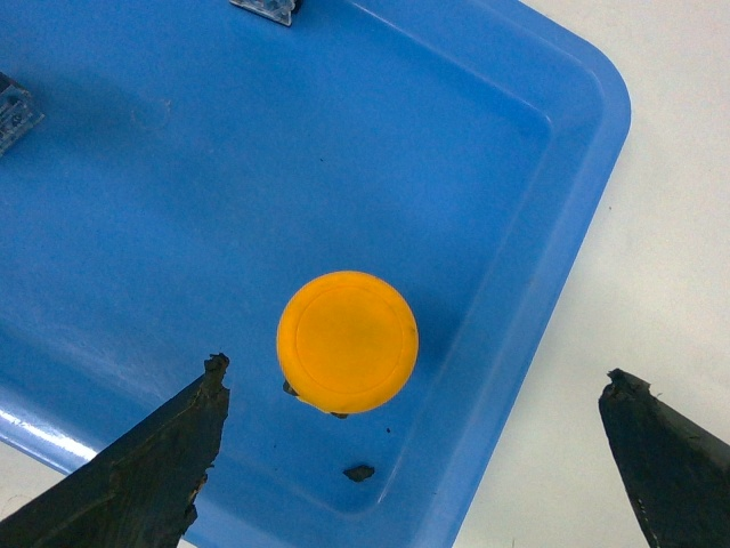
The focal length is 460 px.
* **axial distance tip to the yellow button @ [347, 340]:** 2 cm
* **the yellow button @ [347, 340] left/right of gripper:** Left
